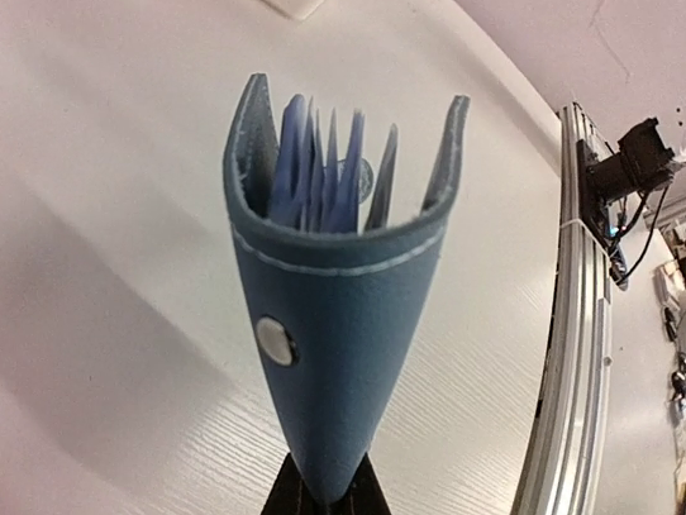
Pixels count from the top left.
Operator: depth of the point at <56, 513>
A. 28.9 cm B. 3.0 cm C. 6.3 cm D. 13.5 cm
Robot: D.
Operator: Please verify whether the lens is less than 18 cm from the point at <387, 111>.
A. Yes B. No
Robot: B.
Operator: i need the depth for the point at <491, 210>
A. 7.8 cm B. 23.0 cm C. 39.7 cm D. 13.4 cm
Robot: C.
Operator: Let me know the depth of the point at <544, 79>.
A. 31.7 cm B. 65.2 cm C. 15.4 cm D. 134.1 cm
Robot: B.
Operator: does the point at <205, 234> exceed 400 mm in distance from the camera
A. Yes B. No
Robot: B.
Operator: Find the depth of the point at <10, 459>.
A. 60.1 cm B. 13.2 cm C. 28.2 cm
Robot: B.
